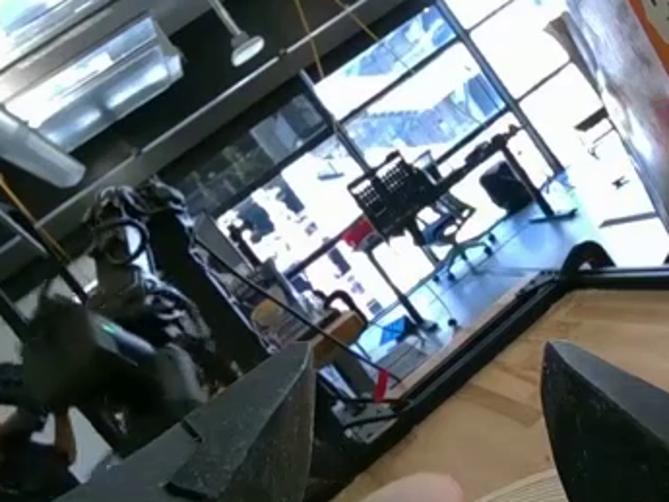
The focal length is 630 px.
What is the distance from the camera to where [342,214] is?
4333 millimetres

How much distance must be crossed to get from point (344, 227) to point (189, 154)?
1.160 metres

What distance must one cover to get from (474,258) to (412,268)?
416mm

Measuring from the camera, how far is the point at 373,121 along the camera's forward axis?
14.279ft

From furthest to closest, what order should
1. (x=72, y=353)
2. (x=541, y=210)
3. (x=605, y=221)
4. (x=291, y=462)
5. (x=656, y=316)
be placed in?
(x=541, y=210) > (x=605, y=221) > (x=656, y=316) > (x=72, y=353) > (x=291, y=462)

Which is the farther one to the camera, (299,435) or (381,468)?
(381,468)

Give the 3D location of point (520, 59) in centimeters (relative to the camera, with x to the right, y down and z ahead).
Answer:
(126.6, -130.0, 430.0)

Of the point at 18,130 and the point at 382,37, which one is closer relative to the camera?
the point at 18,130

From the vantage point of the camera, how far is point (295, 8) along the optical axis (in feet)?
14.151

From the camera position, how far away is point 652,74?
30.1 cm

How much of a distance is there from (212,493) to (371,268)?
163.93 inches

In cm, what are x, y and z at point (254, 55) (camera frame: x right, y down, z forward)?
(-51.7, -129.0, 430.8)

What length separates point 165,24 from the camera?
395.0 cm

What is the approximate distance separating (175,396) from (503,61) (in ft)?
14.151

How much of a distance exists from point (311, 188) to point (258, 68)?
33.87 inches

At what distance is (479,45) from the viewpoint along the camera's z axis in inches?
169.44

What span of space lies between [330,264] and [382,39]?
1.562m

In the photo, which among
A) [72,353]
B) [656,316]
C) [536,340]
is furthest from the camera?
[536,340]

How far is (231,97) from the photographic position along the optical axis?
14.239 ft

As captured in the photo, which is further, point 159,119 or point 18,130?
point 159,119

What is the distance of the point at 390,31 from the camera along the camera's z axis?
14.277ft

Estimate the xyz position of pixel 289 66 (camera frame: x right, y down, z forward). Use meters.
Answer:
(-0.289, -1.222, 4.325)

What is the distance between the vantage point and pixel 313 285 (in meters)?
4.251
